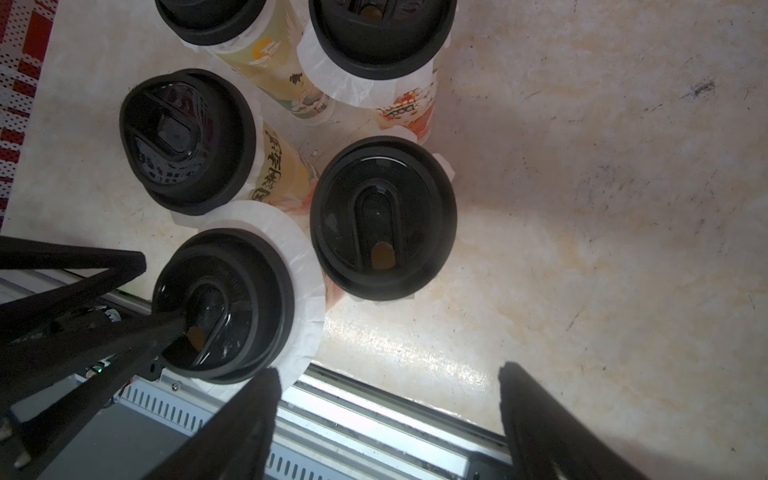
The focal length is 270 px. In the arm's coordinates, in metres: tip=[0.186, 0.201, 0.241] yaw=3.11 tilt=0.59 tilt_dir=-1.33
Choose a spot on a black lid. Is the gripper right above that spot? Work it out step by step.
Black lid: at (382, 217)
Spot straight below the gripper: (421, 303)
Error right in the image ≈ -0.012 m
Error up in the image ≈ 0.066 m
Image right, in the arm's axes = (cos(yaw), sin(yaw)) = (cos(3.11), sin(3.11)) = (-1.000, 0.032)
Image up, in the arm's axes = (-sin(yaw), cos(yaw)) = (-0.032, -1.000)
Move = error right × image right + error up × image up = -0.012 × (-1.000, 0.032) + 0.066 × (-0.032, -1.000) = (0.010, -0.066) m
Target = tip + move = (0.186, 0.201) + (0.010, -0.066) = (0.196, 0.135) m
Length of the move = √(0.010² + (-0.066)²) = 0.067 m
Lined up (within 0.02 m)? 0.067 ≥ 0.02, so no
